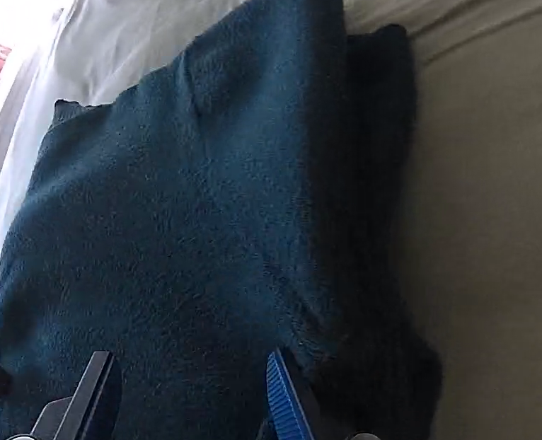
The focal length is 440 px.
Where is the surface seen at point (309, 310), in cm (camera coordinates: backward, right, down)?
(-12.9, 1.2, 2.7)

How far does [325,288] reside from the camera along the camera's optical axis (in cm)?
12.7

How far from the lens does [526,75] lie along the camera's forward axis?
0.477 feet

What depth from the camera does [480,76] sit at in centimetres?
16.0

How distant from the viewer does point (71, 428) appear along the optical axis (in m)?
0.08

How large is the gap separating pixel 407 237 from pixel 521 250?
0.145 ft

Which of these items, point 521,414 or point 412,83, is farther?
point 412,83

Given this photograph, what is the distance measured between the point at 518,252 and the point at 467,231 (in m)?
0.02

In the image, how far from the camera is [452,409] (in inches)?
4.84

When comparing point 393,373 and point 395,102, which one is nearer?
point 393,373

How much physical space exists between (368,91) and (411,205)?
0.05 m

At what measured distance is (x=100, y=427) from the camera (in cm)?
9.0

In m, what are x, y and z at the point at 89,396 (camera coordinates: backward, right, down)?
(-0.092, -0.042, 0.042)

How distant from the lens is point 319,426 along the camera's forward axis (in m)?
0.09

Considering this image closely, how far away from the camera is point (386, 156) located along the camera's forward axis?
0.17m

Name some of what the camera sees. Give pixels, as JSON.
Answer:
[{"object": "garment", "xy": [193, 221]}]

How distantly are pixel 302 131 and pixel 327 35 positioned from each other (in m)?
0.05

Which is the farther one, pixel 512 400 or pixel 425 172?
pixel 425 172
